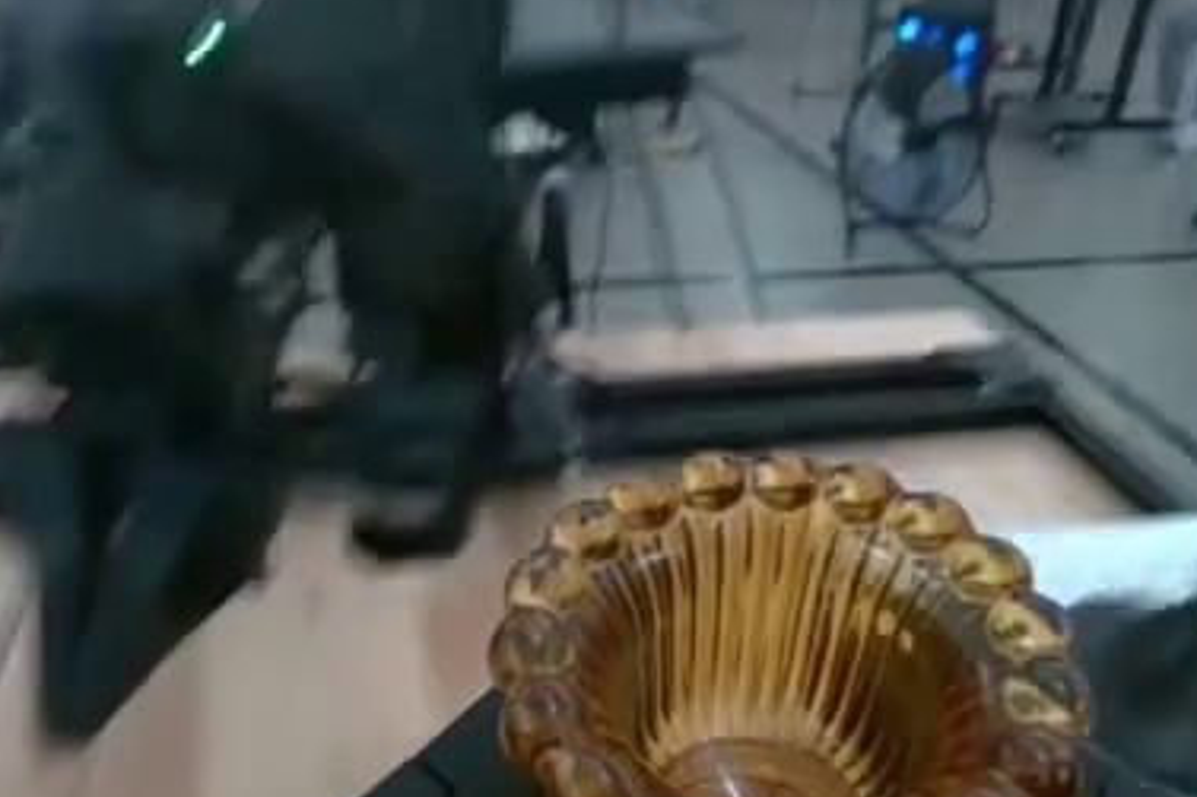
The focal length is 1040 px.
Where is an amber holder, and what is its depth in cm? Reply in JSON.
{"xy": [776, 731], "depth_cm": 9.5}
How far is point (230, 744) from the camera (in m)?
0.413
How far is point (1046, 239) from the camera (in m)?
3.434
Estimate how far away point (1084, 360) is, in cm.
278.6
